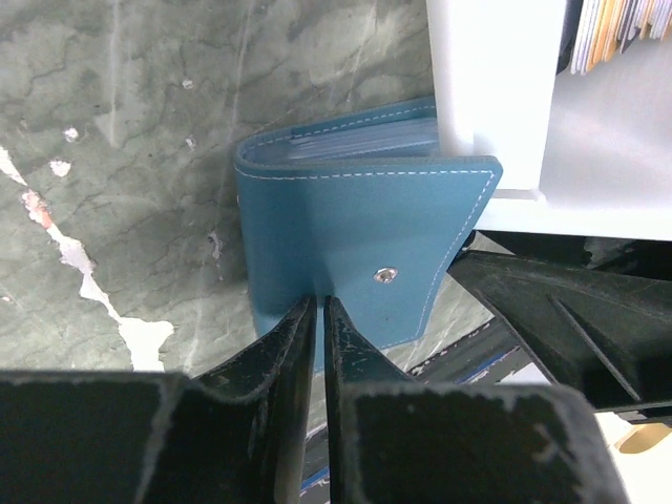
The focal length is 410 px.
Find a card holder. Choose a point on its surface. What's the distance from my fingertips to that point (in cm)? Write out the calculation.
Where the fingertips would meet: pixel (338, 306), depth: about 14.9 cm
Card holder: pixel (357, 236), depth: about 12.9 cm
Ahead = object depth - fingertip depth = 12.9 - 14.9 = -2.0 cm
Right of the fingertips: about 0.6 cm
Down from the fingertips: about -2.4 cm
Straight-line distance = sqrt(ahead^2 + right^2 + down^2) = sqrt((-2.0)^2 + 0.6^2 + (-2.4)^2) = 3.2 cm
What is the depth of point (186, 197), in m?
0.117
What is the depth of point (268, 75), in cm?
10.9
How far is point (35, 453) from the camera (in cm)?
3.0
